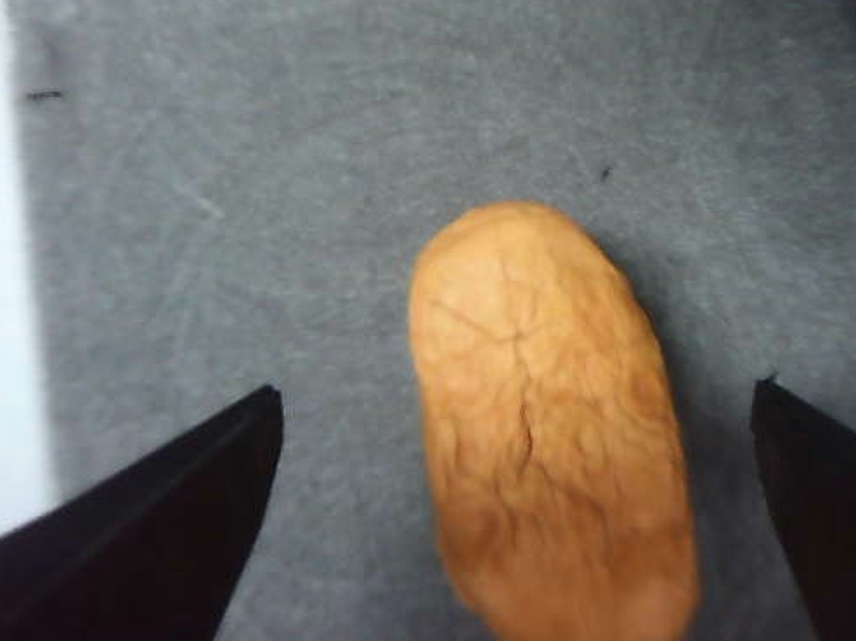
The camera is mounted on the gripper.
(1) does the gripper's pointing line pass within 4 cm of the potato
Return JSON.
Solution: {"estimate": true}
(2) How much does the wrist need to advance for the fingertips to be even with the potato? Use centimetres. Roughly is fine. Return JSON.
Solution: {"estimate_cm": 1}
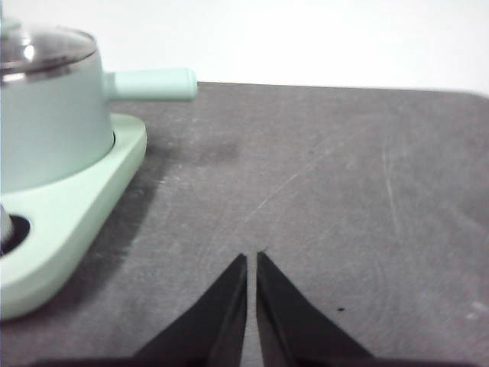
(3) How much does the wrist need to advance for the fingertips to be even with the pot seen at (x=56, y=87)? Use centimetres. Roughly is fine. Return JSON.
Solution: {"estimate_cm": 16}
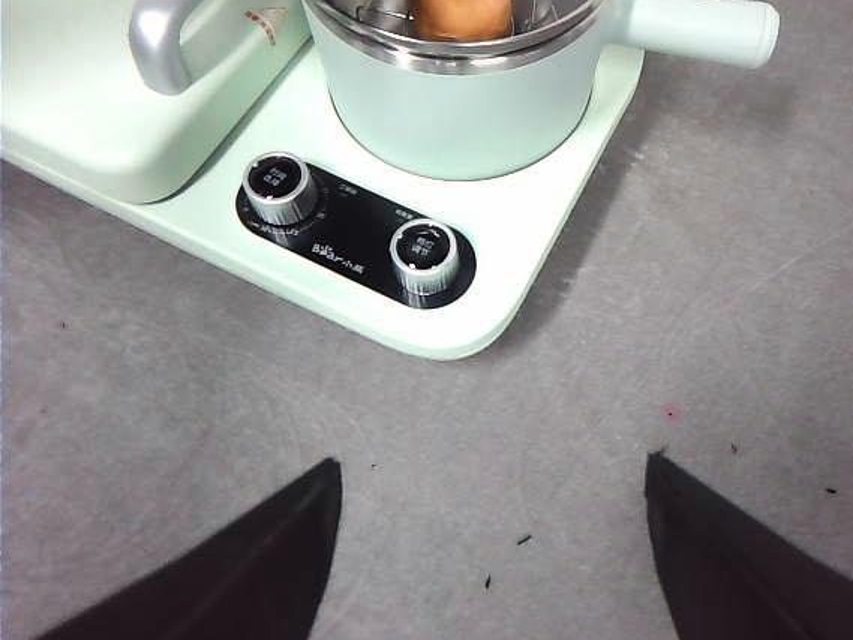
(4) How much does the wrist need to advance for the fingertips to be even with the pot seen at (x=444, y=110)? Use centimetres. Roughly is fine. Return JSON.
Solution: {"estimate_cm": 23}
